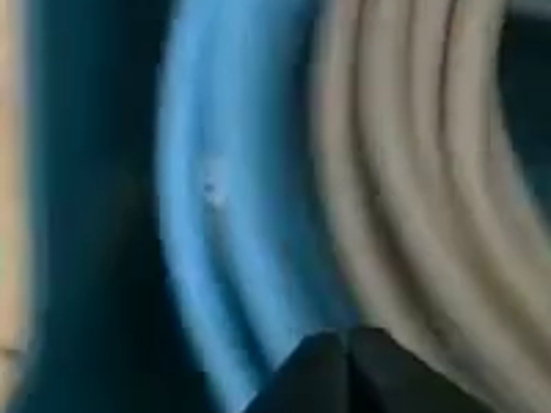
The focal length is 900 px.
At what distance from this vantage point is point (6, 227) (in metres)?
0.205

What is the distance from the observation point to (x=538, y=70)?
0.645 ft

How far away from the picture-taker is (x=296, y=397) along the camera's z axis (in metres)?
0.084

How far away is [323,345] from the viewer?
0.099 m

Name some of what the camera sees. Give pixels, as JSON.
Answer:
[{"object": "coiled USB cables", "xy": [524, 235]}]
